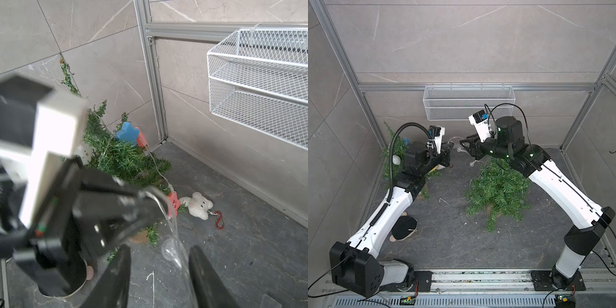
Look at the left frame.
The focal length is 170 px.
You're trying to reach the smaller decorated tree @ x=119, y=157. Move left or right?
left
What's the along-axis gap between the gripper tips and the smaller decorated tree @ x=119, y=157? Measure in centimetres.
roughly 22.5 cm
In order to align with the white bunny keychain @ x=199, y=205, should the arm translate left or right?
right
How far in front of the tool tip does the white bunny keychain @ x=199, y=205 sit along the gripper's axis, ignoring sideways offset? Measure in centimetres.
roughly 33.5 cm
